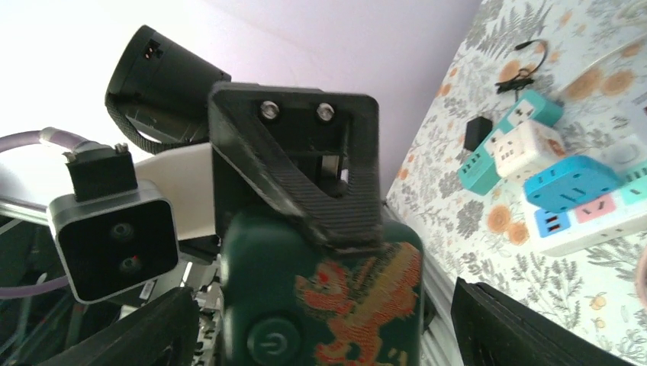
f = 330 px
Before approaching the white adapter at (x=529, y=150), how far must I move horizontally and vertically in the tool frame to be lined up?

The alignment correction needed for the white adapter at (x=529, y=150) in the tool frame is 0.225 m right and 0.052 m down.

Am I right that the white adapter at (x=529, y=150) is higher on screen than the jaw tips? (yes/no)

Yes.

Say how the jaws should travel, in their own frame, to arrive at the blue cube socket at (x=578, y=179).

Move 0.223 m right, 0.050 m down and 0.203 m forward.

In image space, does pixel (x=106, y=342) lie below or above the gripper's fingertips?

In the picture, pixel (x=106, y=342) is below the gripper's fingertips.

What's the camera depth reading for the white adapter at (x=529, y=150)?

Roughly 0.374 m from the viewpoint.

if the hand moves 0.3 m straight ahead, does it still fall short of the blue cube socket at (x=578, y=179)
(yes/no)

no

